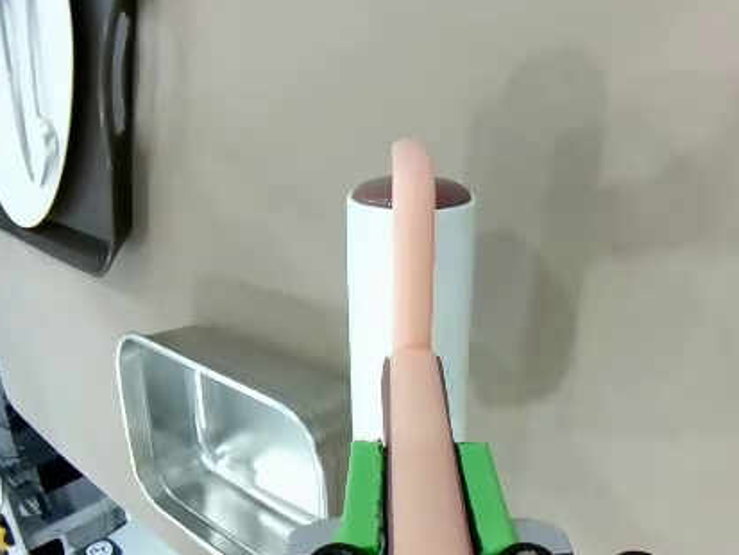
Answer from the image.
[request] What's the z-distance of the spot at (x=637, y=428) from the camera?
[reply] 0.24 metres
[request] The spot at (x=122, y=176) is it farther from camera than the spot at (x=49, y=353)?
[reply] no
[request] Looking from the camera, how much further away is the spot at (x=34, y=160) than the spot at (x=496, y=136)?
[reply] 0.28 metres
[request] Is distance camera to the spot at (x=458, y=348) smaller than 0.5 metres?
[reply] yes
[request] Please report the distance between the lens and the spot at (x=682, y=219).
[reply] 0.21 metres
